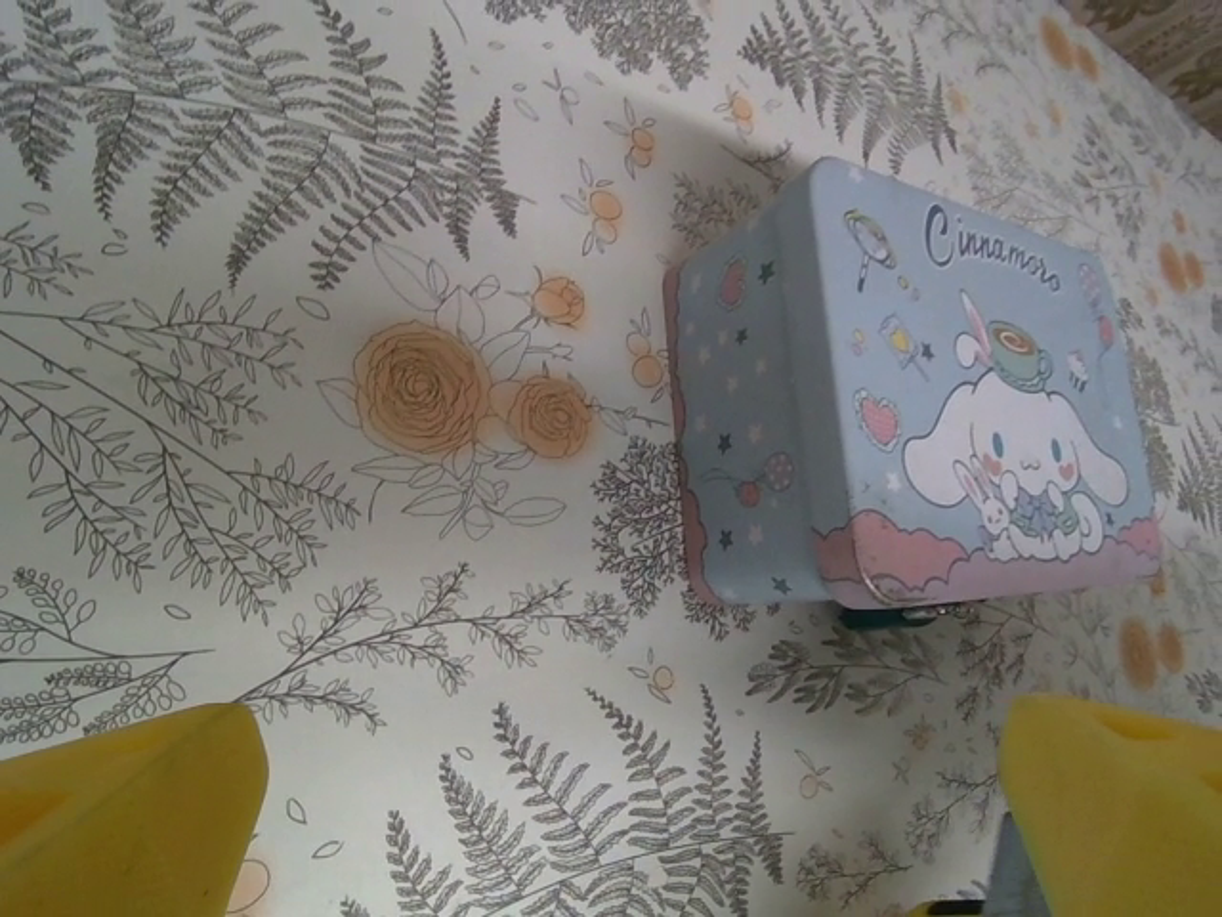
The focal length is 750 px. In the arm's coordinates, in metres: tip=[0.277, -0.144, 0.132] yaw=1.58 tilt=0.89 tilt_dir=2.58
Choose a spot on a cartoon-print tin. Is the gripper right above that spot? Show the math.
Cartoon-print tin: at (905, 411)
Going straight down, the gripper lands at: (374, 699)
Error right in the image ~ 0.122 m
Error up in the image ~ 0.076 m
Image right, in the arm's axes = (cos(yaw), sin(yaw)) = (cos(1.58), sin(1.58)) = (-0.009, 1.000)
Image up, in the arm's axes = (-sin(yaw), cos(yaw)) = (-1.000, -0.009)
Move = error right * image right + error up * image up = 0.122 * (-0.009, 1.000) + 0.076 * (-1.000, -0.009) = (-0.077, 0.121) m
Target = tip + move = (0.277, -0.144) + (-0.077, 0.121) = (0.200, -0.023) m
Distance to move = sqrt((-0.077)**2 + 0.121**2) = 0.143 m
Lined up (within 0.02 m)? 0.143 >= 0.02, so no
